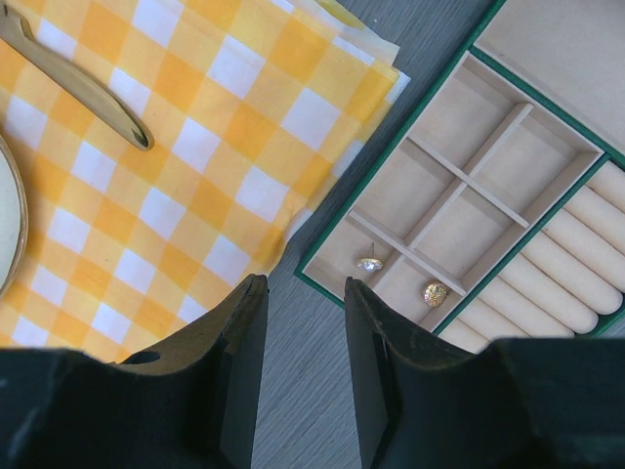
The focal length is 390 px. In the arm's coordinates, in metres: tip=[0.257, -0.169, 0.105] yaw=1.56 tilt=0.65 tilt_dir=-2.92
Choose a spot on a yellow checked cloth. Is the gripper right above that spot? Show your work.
Yellow checked cloth: at (252, 95)
Going straight down, the gripper lands at: (326, 240)
Error right in the image ~ -0.044 m
Error up in the image ~ 0.079 m
Image right, in the arm's axes = (cos(yaw), sin(yaw)) = (cos(1.56), sin(1.56)) = (0.011, 1.000)
Image up, in the arm's axes = (-sin(yaw), cos(yaw)) = (-1.000, 0.011)
Move = error right * image right + error up * image up = -0.044 * (0.011, 1.000) + 0.079 * (-1.000, 0.011) = (-0.079, -0.043) m
Goal = tip + move = (0.257, -0.169) + (-0.079, -0.043) = (0.178, -0.212) m
Length of the move = sqrt((-0.079)**2 + (-0.043)**2) = 0.090 m
Lined up (within 0.02 m)? 0.090 >= 0.02, so no
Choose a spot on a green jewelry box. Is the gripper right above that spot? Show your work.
Green jewelry box: at (495, 156)
Going straight down, the gripper lands at: (326, 240)
Error right in the image ~ 0.089 m
Error up in the image ~ 0.046 m
Image right, in the arm's axes = (cos(yaw), sin(yaw)) = (cos(1.56), sin(1.56)) = (0.011, 1.000)
Image up, in the arm's axes = (-sin(yaw), cos(yaw)) = (-1.000, 0.011)
Move = error right * image right + error up * image up = 0.089 * (0.011, 1.000) + 0.046 * (-1.000, 0.011) = (-0.045, 0.090) m
Goal = tip + move = (0.257, -0.169) + (-0.045, 0.090) = (0.212, -0.079) m
Length of the move = sqrt((-0.045)**2 + 0.090**2) = 0.101 m
Lined up (within 0.02 m)? 0.101 >= 0.02, so no
